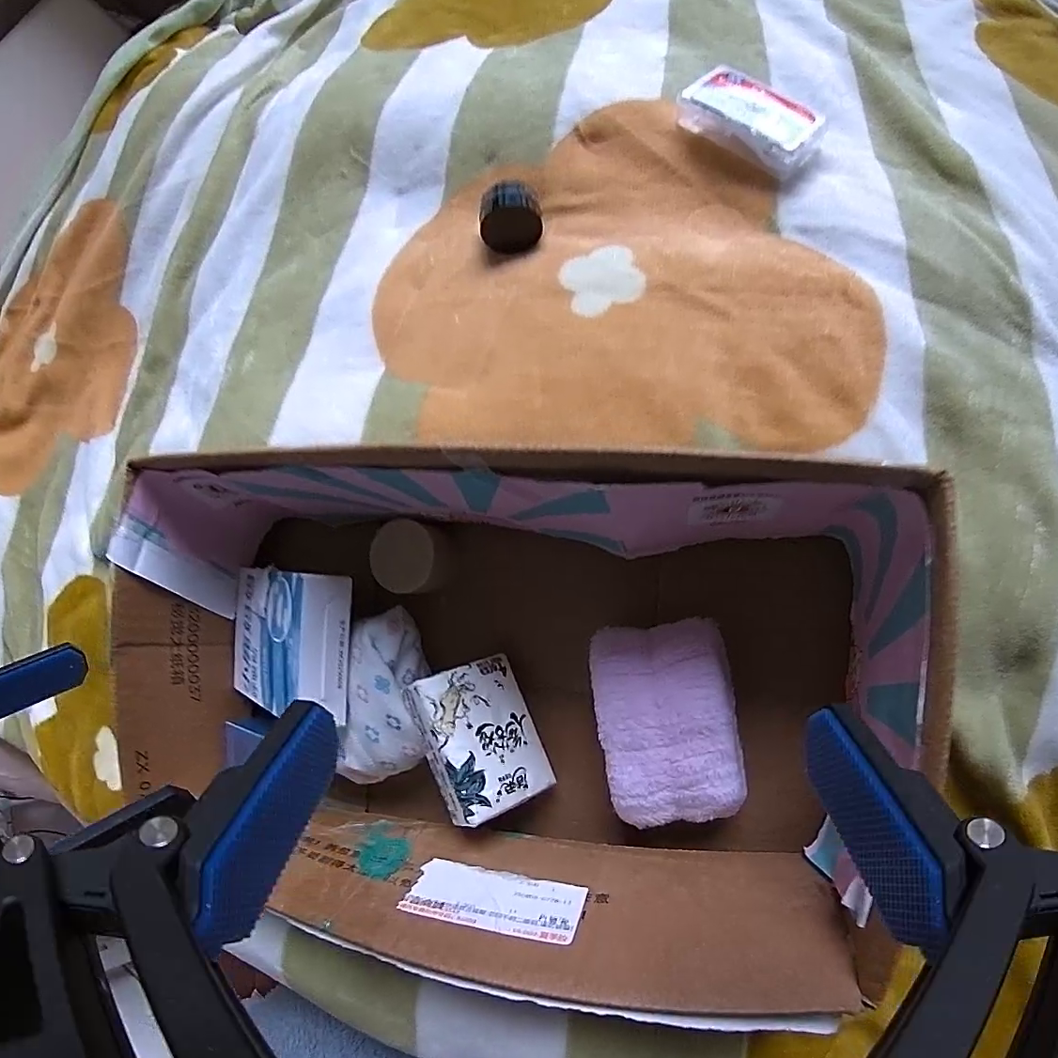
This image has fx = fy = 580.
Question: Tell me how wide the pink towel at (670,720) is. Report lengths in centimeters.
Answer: About 5.0 cm.

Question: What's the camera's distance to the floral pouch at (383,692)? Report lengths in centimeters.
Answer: About 21.7 cm.

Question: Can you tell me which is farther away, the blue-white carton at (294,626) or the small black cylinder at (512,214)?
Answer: The small black cylinder.

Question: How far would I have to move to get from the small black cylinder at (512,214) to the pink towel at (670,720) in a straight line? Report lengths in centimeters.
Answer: About 25.3 cm.

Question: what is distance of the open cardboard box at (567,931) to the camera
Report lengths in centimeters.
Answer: About 15.6 cm.

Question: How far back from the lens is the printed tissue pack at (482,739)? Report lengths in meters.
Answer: About 0.203 m.

